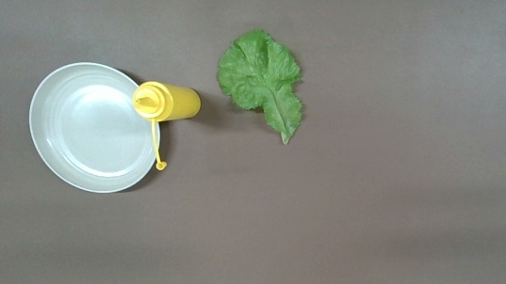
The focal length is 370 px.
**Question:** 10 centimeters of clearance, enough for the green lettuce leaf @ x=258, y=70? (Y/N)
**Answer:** N.

